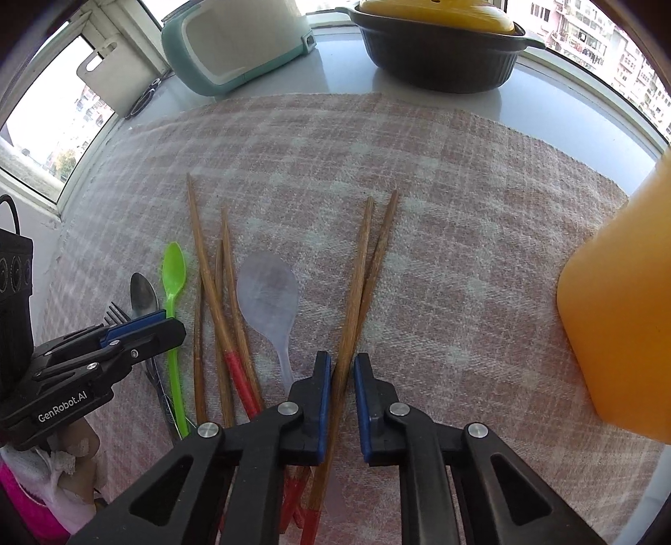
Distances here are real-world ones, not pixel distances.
Q1. Between the point at (552, 350) and the point at (291, 169), how far is it? Tell me briefly.
A1. Close to 205 mm.

Q2. Find which of the point at (205, 116) and the point at (348, 203) lies farther from the camera. Answer in a sentence.
A2. The point at (205, 116) sits farther back.

Q3. Is it the case that the point at (336, 369) lies farther from the camera than the point at (389, 453)?
A3. Yes.

Q4. How far does the camera sit from the point at (311, 109)? Tell me briefly.
A4. 182 mm.

Q5. Find the depth of the point at (291, 169). Answer in a sentence.
A5. It's roughly 167 mm from the lens.

Q6. Work out how far the point at (552, 350) is from the camera's viewpoint. Tell me briefly.
A6. About 106 mm.

